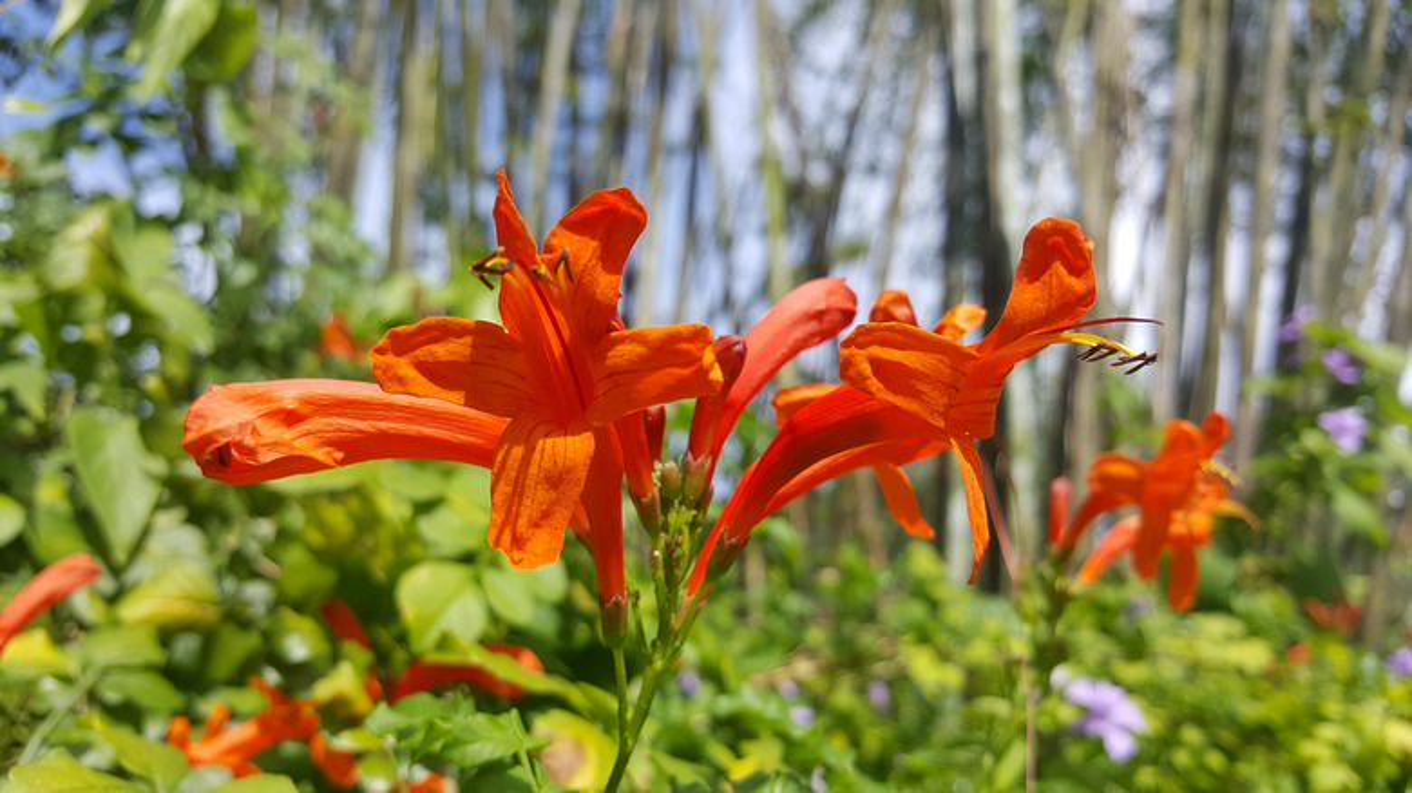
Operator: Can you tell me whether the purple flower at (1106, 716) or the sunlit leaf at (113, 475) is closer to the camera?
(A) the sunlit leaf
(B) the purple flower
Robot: A
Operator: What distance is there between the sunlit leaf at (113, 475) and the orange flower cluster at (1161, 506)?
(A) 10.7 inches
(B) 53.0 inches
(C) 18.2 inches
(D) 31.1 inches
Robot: A
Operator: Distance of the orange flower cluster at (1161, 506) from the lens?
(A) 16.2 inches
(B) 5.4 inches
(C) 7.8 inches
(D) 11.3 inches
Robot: D
